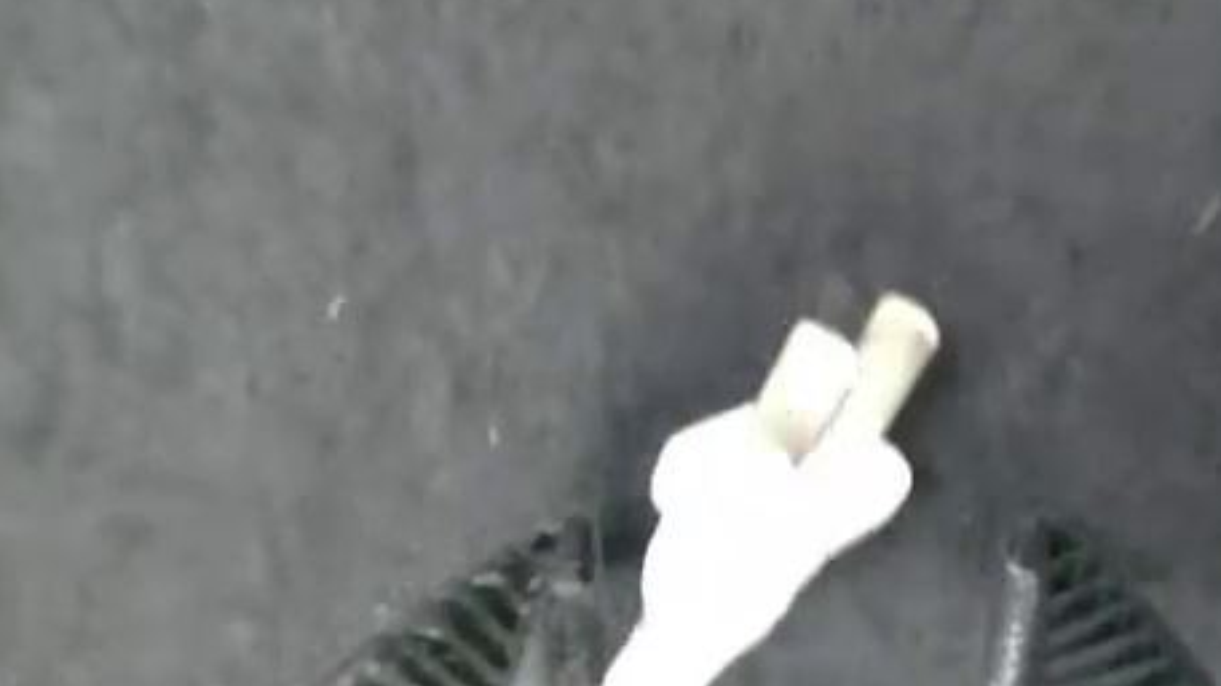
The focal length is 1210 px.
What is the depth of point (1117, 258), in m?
0.109
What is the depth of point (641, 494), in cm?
12.1
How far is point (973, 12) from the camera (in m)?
0.101
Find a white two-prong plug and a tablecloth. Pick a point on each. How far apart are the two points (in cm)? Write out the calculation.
White two-prong plug: pixel (743, 531), depth ≈ 11.0 cm
Tablecloth: pixel (250, 89), depth ≈ 10.6 cm
Gap in the image plane ≈ 5.8 cm
Depth gap = 11.0 - 10.6 = 0.4 cm
Straight-line distance = √(gap in the image plane² + depth gap²) = √(5.8² + 0.4²) = 5.8 cm
